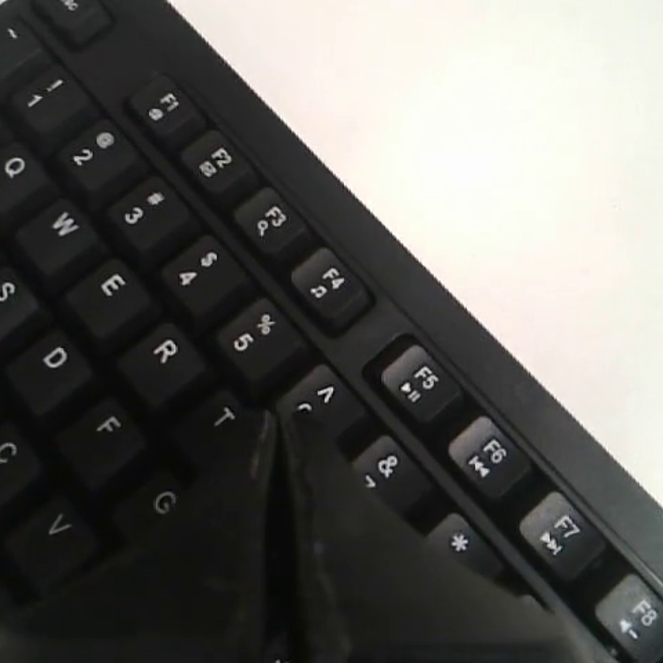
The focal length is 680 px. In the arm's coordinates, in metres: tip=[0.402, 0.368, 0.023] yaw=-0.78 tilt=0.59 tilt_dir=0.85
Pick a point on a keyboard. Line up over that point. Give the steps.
Keyboard: at (93, 256)
Going straight down, the gripper lands at: (277, 492)
Error right in the image ≈ -0.041 m
Error up in the image ≈ 0.049 m
Image right, in the arm's axes = (cos(yaw), sin(yaw)) = (cos(-0.78), sin(-0.78)) = (0.711, -0.703)
Image up, in the arm's axes = (-sin(yaw), cos(yaw)) = (0.703, 0.711)
Move = error right · image right + error up · image up = -0.041 · (0.711, -0.703) + 0.049 · (0.703, 0.711) = (0.005, 0.064) m
Goal = tip + move = (0.402, 0.368) + (0.005, 0.064) = (0.407, 0.432) m
Length of the move = √(0.005² + 0.064²) = 0.064 m
Lined up to begin with (within 0.02 m)? 0.064 ≥ 0.02, so no
